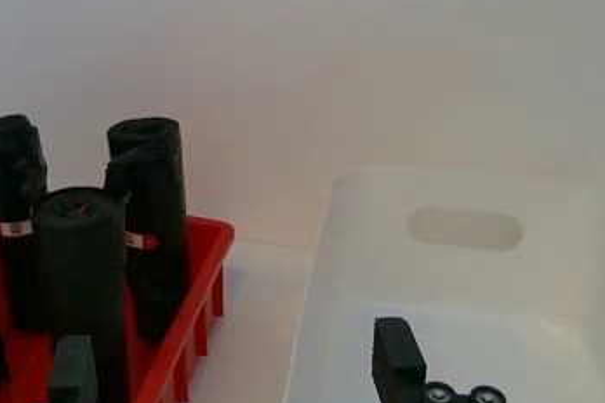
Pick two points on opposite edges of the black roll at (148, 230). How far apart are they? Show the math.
Physical span ≈ 16.0 cm
Endpoints: (141, 118), (155, 342)
Apparent span = sqrt((155 - 141)^2 + (342 - 118)^2) = 224 px
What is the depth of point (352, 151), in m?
0.572
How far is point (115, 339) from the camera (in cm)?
36.4
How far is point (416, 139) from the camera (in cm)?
55.2
